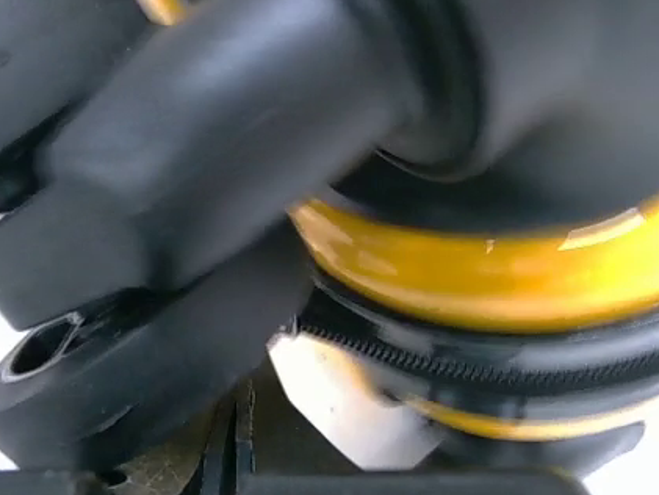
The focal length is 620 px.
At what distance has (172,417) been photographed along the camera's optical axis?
82 mm

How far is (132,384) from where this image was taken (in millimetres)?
78

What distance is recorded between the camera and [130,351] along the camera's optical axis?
78 mm

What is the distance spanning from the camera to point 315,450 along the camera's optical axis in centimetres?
8.4

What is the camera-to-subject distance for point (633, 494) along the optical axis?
21.2cm

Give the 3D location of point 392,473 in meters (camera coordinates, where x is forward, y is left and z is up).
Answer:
(0.034, -0.003, -0.012)

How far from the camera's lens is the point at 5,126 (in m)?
0.074

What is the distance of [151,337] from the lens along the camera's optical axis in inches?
3.08

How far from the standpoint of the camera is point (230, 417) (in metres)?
0.097

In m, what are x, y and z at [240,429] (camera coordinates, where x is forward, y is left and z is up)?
(0.092, 0.014, -0.028)

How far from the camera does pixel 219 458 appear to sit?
0.266 ft

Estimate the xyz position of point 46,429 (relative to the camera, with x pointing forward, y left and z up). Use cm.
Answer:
(7.8, 3.8, -2.4)
